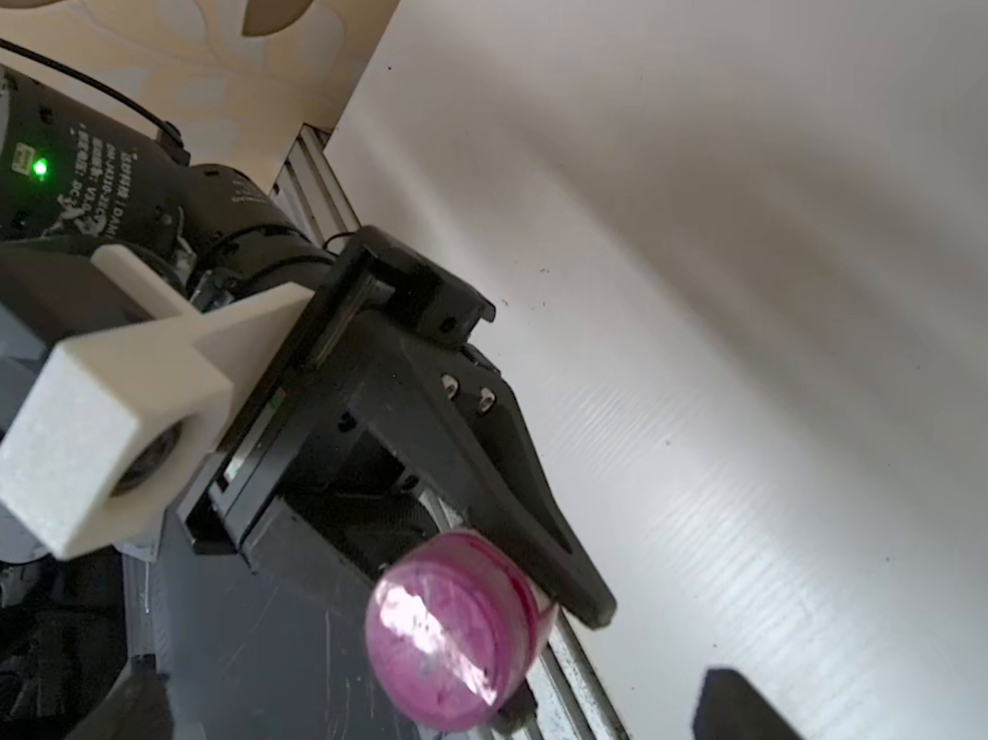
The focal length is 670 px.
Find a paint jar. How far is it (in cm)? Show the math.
Location: (460, 622)
Edges: (392, 699), (510, 561)
Size in the image = sqrt((510 - 392)**2 + (699 - 561)**2) = 182 px
True size ~ 3.6 cm
Depth = focal length * true size / size in the image = 670 * 3.6 / 182 = 13.3 cm
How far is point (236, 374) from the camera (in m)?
0.168
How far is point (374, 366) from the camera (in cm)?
16.4
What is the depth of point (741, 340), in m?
0.295
